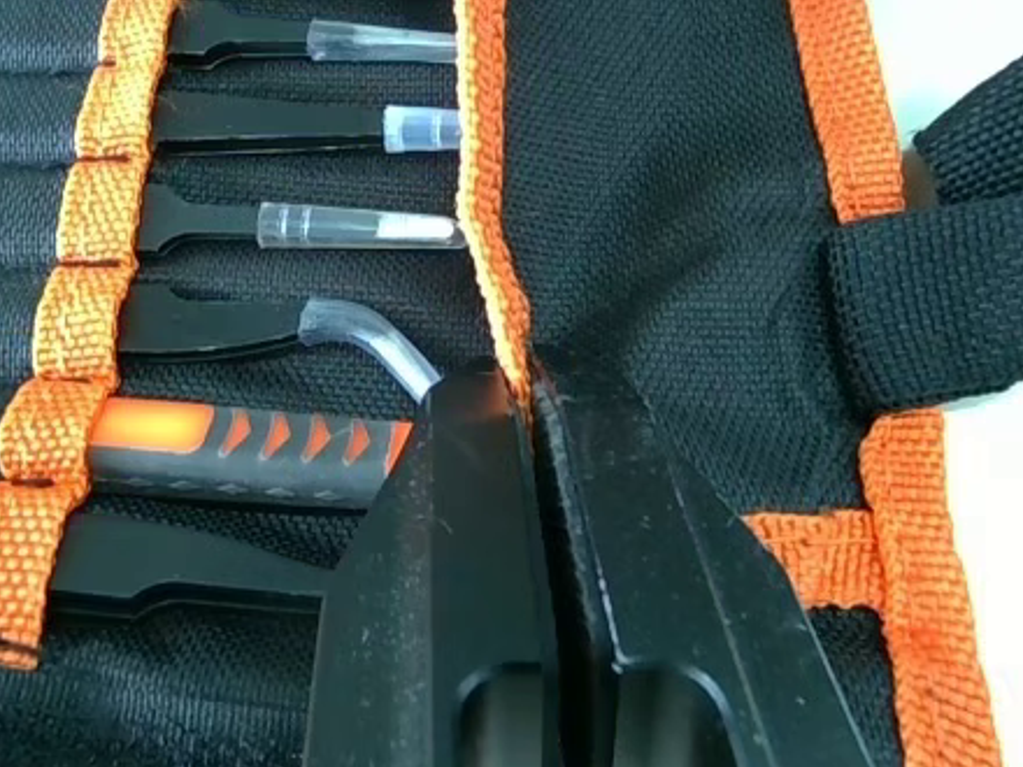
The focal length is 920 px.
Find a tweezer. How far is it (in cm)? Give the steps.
Position in the image: (212, 36)
Edge pixels: (170, 34), (452, 34)
Size in the image = 452 - 170 = 282 px
Real size: about 3.8 cm
Depth = focal length * real size / size in the image = 920 * 3.8 / 282 = 12.4 cm
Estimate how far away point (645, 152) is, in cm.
11.1
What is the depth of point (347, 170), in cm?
11.3
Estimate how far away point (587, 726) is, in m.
0.058
